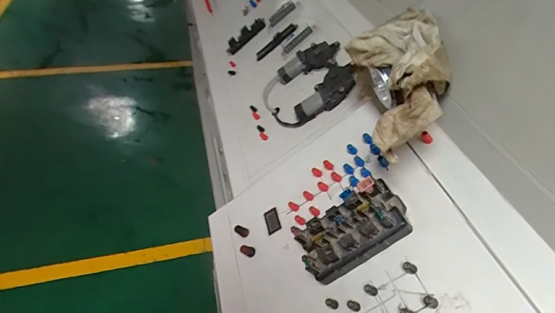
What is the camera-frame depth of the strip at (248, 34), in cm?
103.0
